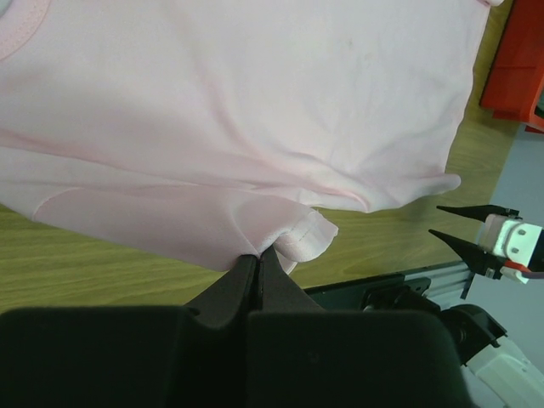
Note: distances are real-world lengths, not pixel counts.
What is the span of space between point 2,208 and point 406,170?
434 millimetres

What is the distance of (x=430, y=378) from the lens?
2.9 cm

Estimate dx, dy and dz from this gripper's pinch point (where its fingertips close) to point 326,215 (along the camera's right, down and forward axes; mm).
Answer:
(67, -10, 238)

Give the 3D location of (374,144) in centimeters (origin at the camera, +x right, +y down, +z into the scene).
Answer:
(11.9, -7.6, 39.5)

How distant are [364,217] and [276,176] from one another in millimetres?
169

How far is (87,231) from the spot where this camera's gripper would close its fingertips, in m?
0.105

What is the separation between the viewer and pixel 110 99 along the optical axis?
21.6 centimetres

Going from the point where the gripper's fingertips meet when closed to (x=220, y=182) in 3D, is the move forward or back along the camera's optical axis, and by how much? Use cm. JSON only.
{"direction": "forward", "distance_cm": 13.1}

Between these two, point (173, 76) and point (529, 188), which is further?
point (529, 188)

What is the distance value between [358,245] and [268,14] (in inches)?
11.80

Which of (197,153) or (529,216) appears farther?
(529,216)

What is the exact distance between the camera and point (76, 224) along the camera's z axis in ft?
0.603

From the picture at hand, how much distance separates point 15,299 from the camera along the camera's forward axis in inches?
8.74

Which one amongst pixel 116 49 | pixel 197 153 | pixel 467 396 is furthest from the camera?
pixel 197 153

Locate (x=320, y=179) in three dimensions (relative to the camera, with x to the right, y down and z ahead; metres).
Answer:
(0.050, -0.030, 0.357)

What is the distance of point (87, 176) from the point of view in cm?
21.2

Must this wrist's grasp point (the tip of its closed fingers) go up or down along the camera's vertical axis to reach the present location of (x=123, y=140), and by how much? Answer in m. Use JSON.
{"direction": "up", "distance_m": 0.065}

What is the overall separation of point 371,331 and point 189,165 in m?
0.245

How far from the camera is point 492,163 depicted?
636mm

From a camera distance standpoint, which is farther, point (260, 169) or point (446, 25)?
point (446, 25)

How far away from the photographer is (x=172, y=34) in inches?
8.83

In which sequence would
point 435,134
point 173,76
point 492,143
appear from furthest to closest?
point 492,143
point 435,134
point 173,76

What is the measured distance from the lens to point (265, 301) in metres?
0.082

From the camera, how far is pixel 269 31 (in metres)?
0.264

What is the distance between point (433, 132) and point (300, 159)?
0.818 ft

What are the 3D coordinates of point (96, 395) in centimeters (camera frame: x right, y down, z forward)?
(-1.6, 1.6, 2.9)

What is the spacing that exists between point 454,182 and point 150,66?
472mm
